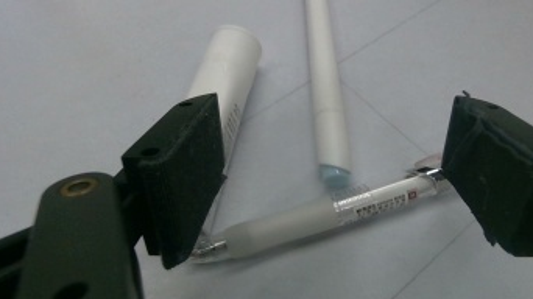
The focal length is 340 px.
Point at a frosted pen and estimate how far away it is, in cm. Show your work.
Location: (324, 215)
Edge pixels: (313, 202), (323, 231)
Size in the image = √((323 - 313)² + (231 - 202)²) = 31 px
Physical size ≈ 1.1 cm
Depth = focal length · physical size / size in the image = 340 · 1.1 / 31 = 12.1 cm
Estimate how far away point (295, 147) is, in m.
0.143
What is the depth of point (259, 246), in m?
0.116
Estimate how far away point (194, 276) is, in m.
0.117
